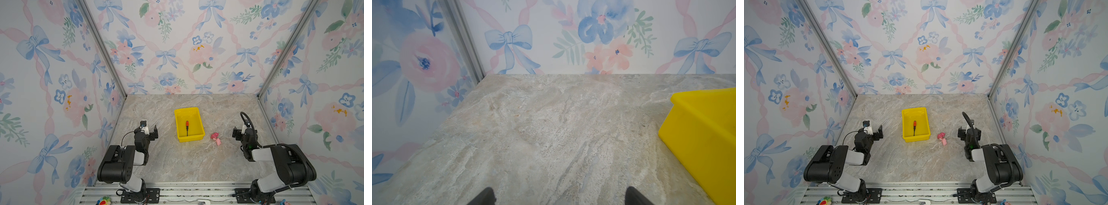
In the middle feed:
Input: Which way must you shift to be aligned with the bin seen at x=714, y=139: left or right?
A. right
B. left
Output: A
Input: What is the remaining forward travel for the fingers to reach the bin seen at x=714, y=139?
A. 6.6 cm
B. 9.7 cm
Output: A
